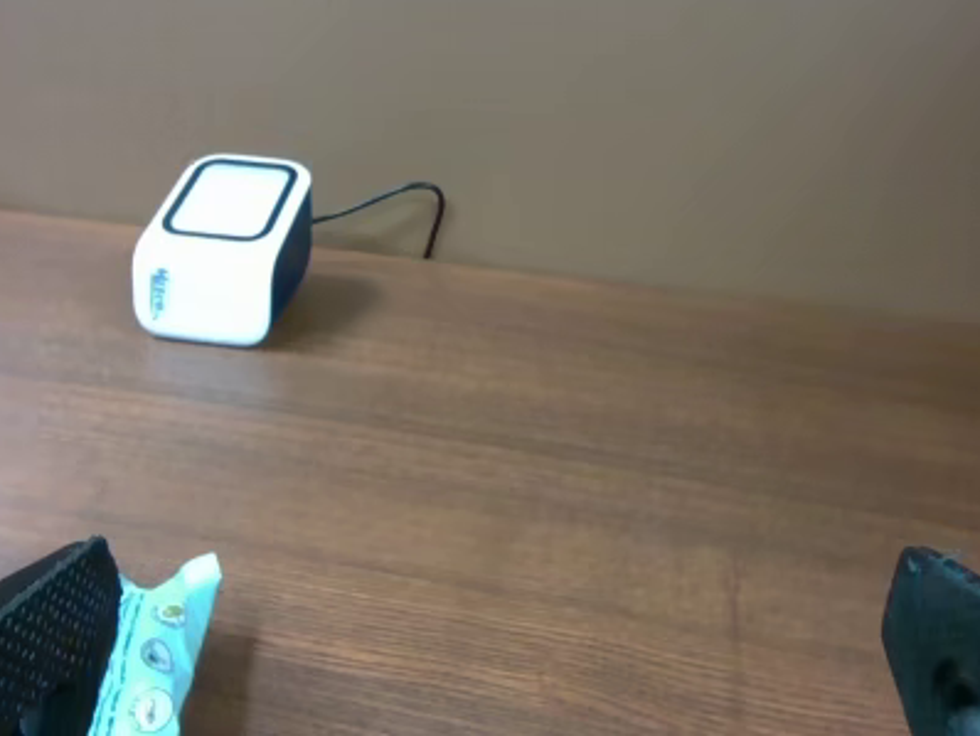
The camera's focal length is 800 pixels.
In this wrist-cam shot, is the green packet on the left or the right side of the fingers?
Left
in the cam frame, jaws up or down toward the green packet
Down
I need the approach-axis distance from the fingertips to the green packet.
About 0.131 m
